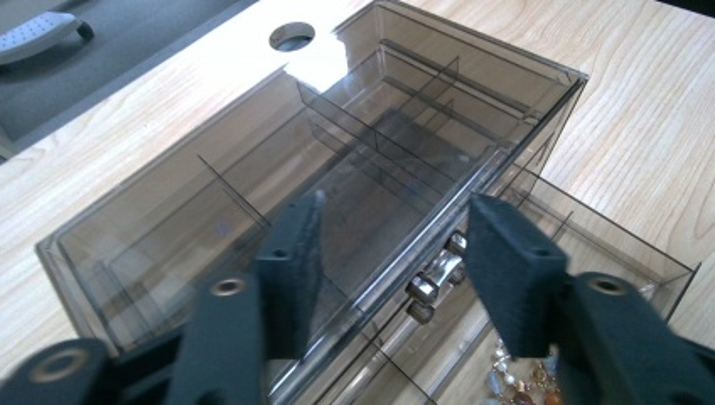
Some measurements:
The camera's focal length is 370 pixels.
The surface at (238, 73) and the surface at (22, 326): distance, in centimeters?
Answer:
~26.6 cm
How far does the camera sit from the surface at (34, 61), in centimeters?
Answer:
~143.6 cm
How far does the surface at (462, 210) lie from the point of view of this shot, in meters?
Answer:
~0.146 m
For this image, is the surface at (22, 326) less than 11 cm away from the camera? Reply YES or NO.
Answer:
NO
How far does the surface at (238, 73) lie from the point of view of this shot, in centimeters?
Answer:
~36.2 cm
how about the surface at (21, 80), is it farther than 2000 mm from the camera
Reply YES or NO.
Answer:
NO
